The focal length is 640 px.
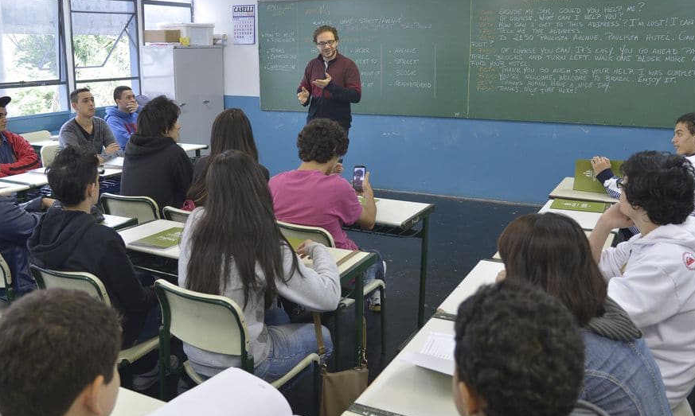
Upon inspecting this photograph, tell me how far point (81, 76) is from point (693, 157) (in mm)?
6428

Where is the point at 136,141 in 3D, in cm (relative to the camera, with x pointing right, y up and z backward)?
(-127, 40, -383)

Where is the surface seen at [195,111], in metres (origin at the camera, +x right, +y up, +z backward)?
(-1.94, 1.23, -8.10)

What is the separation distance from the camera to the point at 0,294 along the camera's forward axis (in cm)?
304

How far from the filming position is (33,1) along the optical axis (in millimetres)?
6810

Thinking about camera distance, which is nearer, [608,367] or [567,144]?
[608,367]

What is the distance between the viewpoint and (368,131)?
7.45m

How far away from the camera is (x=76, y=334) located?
100cm

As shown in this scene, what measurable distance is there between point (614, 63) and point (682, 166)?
4.41 m

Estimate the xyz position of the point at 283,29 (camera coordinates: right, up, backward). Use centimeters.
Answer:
(-78, 218, -775)

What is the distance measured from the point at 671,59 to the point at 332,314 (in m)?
4.51

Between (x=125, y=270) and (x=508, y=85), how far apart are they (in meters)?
5.07

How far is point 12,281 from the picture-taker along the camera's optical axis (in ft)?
9.46

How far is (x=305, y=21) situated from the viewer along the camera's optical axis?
7.57 m

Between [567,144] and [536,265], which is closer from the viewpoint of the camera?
[536,265]

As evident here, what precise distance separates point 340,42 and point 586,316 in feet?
20.9

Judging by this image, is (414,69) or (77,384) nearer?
(77,384)

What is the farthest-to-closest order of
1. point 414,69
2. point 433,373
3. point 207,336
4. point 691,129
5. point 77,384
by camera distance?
point 414,69, point 691,129, point 207,336, point 433,373, point 77,384

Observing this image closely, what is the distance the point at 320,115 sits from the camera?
5.59 metres

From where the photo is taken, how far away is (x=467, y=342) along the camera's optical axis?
0.92 meters

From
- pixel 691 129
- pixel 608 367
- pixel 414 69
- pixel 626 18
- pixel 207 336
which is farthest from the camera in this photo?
pixel 414 69

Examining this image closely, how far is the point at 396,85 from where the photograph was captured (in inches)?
282

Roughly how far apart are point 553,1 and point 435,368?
5415 mm
